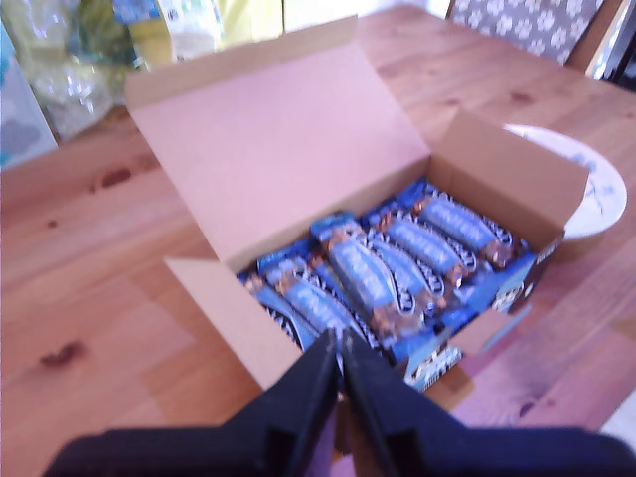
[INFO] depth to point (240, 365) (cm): 37.4
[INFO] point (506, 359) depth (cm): 38.0
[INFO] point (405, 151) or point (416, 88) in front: point (405, 151)
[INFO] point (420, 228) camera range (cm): 40.3
